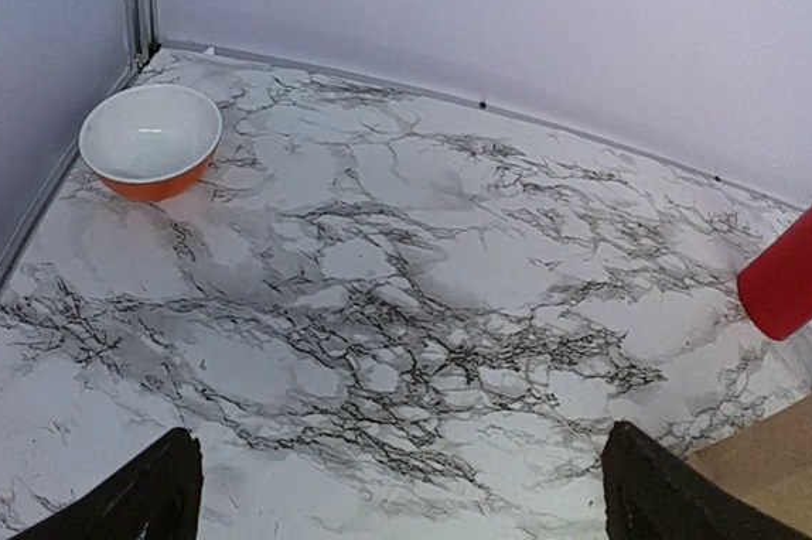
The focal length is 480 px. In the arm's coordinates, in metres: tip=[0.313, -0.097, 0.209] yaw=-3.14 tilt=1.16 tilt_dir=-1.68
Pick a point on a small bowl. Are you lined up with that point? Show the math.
Small bowl: at (150, 137)
Where the gripper would land if lowered vertically: (318, 518)
Gap right in the picture ≈ -0.174 m
Gap up in the picture ≈ 0.271 m
Picture right, in the arm's axes = (cos(yaw), sin(yaw)) = (cos(-3.14), sin(-3.14)) = (-1.000, -0.002)
Picture up, in the arm's axes = (-sin(yaw), cos(yaw)) = (0.002, -1.000)
Move = gap right * picture right + gap up * picture up = -0.174 * (-1.000, -0.002) + 0.271 * (0.002, -1.000) = (0.175, -0.271) m
Goal = tip + move = (0.313, -0.097) + (0.175, -0.271) = (0.488, -0.368) m
Distance to move = sqrt(0.175^2 + (-0.271)^2) = 0.323 m
Lined up (within 0.02 m)? 0.323 >= 0.02, so no
